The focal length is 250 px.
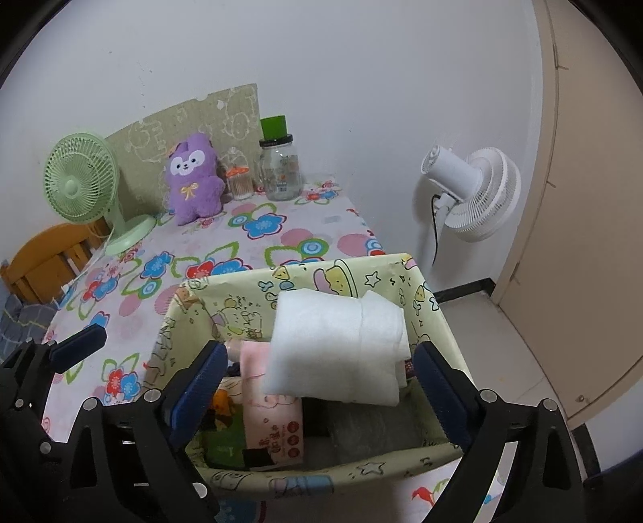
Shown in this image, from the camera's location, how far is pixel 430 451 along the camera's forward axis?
8.7 centimetres

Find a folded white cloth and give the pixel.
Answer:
(342, 346)

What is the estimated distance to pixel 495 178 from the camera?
0.459 metres

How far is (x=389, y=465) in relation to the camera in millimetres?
83

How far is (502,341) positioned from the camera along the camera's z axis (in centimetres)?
94.4

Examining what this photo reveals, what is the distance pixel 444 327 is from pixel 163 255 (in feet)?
1.557

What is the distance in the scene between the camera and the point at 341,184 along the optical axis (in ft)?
2.198

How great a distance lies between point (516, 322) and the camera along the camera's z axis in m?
0.964

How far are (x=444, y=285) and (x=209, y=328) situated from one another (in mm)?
1102

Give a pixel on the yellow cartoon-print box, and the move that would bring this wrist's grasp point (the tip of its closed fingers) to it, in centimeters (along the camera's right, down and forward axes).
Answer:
(313, 278), offset (-0.6, -3.5, 6.4)

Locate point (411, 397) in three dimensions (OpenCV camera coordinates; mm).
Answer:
(73, 96, 171)

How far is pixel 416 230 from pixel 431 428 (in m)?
0.782

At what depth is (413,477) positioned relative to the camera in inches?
3.12

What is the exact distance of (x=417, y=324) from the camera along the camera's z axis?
16.4cm

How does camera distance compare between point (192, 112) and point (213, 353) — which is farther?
point (192, 112)

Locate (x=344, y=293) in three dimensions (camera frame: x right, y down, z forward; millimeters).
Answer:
(20, 15, 202)

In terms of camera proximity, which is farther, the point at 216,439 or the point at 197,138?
the point at 197,138

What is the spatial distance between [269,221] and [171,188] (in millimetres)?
267

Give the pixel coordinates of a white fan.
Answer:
(474,189)
